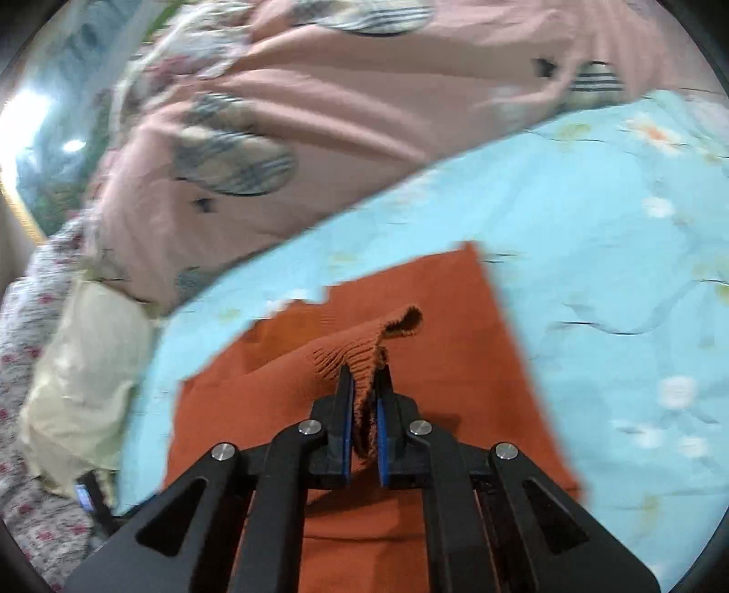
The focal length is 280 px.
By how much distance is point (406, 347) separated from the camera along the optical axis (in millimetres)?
203

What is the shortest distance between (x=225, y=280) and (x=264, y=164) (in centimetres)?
23.3

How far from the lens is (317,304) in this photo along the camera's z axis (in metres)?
0.33

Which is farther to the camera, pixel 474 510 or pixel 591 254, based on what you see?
pixel 591 254

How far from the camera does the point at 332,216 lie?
0.40 metres

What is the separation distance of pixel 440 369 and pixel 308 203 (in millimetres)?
317

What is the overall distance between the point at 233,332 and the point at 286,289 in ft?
0.36

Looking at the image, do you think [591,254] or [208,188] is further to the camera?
[208,188]

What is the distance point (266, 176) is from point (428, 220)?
9.31 inches

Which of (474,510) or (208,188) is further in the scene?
(208,188)

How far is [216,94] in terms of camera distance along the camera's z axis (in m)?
0.28

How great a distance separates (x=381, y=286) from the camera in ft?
0.87

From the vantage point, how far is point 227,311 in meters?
0.43

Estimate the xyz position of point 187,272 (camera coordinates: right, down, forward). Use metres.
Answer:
(-0.363, -0.060, 0.498)

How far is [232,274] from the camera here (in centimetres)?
47.2

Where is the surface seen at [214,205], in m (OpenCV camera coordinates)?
(-0.235, -0.154, 0.384)

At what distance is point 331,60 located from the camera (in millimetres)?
263

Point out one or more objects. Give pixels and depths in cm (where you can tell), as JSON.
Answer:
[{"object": "garment", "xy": [456, 347], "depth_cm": 18.2}, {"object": "flowered blanket", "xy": [28, 364]}]
